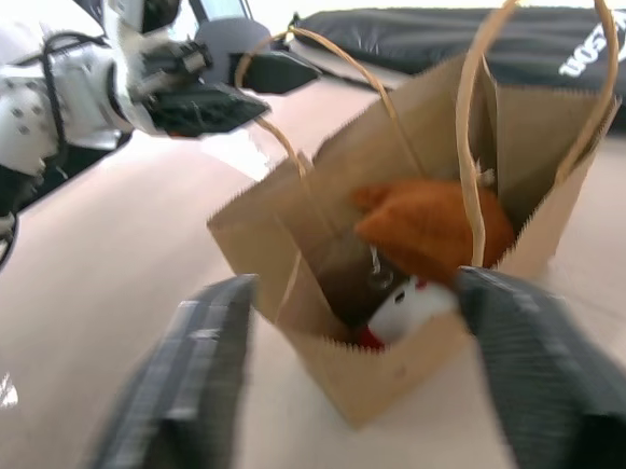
the spot at pixel (0, 92) vs the spot at pixel (393, 320) closest	The spot at pixel (393, 320).
far object the spot at pixel (14, 461) vs the spot at pixel (384, 202)	The spot at pixel (14, 461).
sensor-to-spot at pixel (561, 264) distance	0.317 m.
nearer to lens (the spot at pixel (189, 42) / the spot at pixel (15, 332))	The spot at pixel (189, 42).
